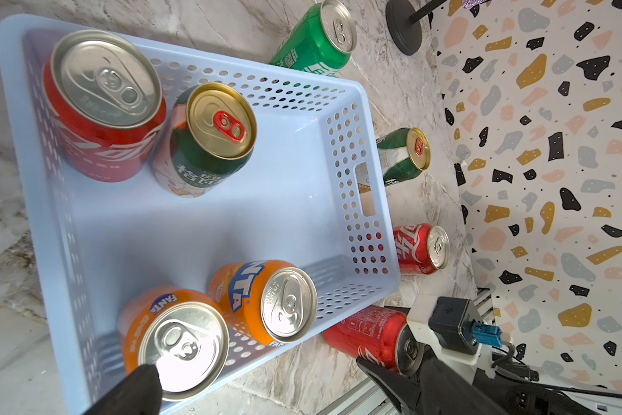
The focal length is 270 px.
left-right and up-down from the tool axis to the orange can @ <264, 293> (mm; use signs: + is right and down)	(-19, 47)
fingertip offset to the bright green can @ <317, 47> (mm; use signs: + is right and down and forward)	(29, -113, 265)
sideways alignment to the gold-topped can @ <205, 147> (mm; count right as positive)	-59
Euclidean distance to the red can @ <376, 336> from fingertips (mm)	238
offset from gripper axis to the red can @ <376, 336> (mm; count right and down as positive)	(96, 155)
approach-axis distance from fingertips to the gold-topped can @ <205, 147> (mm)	126
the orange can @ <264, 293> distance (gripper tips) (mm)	108
